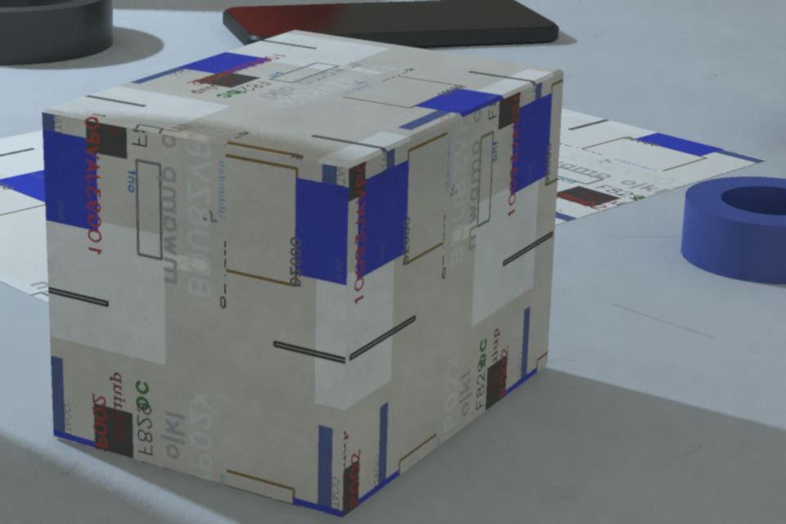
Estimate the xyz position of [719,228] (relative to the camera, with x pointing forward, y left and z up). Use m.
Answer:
(0.588, -0.102, 0.010)

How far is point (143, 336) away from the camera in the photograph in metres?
0.440

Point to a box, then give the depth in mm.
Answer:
(300, 259), 411 mm

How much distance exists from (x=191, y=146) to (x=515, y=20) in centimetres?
52.2

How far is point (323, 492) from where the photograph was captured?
0.426 m

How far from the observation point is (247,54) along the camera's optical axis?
49.5 centimetres

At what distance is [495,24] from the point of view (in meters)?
0.910

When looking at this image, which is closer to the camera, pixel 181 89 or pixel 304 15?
pixel 181 89

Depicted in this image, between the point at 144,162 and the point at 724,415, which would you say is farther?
the point at 724,415

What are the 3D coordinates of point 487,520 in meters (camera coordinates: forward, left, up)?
(0.427, -0.021, -0.059)

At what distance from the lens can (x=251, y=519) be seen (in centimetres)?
42.5

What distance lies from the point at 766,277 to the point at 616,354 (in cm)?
8.3

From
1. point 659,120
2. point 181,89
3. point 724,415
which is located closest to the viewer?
point 181,89

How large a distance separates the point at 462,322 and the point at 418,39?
44.4 centimetres

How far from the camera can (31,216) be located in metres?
0.631

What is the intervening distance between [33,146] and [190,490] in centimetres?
30.3

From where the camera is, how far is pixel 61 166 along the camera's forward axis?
1.436ft

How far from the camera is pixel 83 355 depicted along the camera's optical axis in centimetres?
45.1
